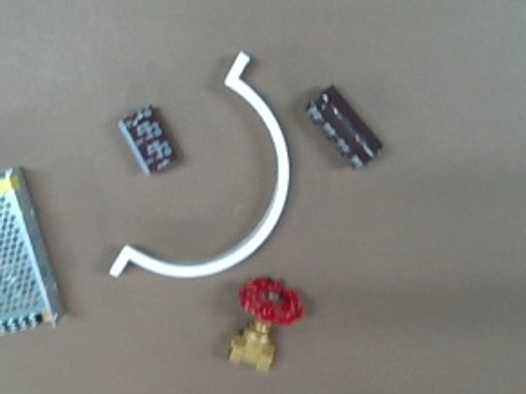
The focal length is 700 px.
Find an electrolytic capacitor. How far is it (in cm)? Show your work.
Position in the image: (344, 127)
Opposite edges: (316, 95), (372, 162)
Span in pixels = √((372 − 316)² + (162 − 95)²) = 87 px
Real span ≈ 6.5 cm
Distance from the camera = focal length × real span / span in pixels = 700 × 6.5 / 87 = 52.3 cm
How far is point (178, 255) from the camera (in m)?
0.577
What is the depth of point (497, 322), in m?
0.575
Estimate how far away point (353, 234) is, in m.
0.564
